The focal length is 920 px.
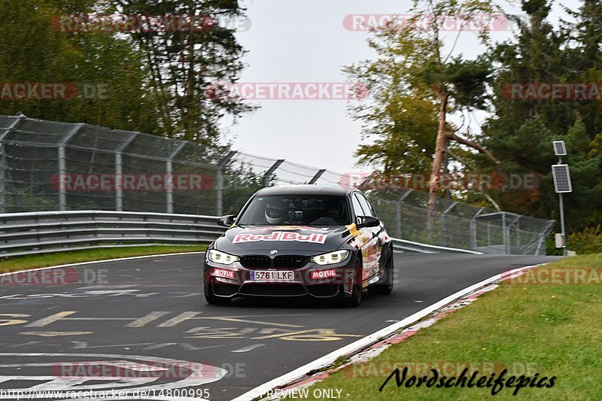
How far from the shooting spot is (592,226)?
68062 mm

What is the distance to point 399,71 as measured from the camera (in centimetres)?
5994

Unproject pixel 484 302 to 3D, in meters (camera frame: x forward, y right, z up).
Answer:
(10.41, 2.08, -1.16)

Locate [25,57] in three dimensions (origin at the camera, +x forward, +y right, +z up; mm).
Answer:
(31094, -9320, 4845)

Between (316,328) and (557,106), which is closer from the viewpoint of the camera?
(316,328)

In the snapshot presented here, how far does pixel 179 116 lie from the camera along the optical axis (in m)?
44.0

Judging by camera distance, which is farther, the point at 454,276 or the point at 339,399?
the point at 454,276

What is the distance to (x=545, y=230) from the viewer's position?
46281 mm

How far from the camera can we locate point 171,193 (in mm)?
24219

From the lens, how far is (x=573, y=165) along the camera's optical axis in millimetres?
55438

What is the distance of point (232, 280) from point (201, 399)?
191 inches

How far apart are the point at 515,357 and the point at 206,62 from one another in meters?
40.4

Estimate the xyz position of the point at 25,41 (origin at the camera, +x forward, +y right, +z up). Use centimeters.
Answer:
(3128, -938, 541)

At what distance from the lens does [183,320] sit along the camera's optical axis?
9742 mm

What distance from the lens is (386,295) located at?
495 inches

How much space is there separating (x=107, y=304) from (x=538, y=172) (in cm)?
4649

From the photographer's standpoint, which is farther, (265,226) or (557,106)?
(557,106)

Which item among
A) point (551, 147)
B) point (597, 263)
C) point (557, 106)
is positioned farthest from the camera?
point (557, 106)

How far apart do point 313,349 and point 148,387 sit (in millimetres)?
1992

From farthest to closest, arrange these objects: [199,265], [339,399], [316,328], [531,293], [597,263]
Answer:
[199,265] → [597,263] → [531,293] → [316,328] → [339,399]

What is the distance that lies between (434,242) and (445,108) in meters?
16.8

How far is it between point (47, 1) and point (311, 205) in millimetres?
29899

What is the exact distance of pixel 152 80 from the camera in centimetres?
4494
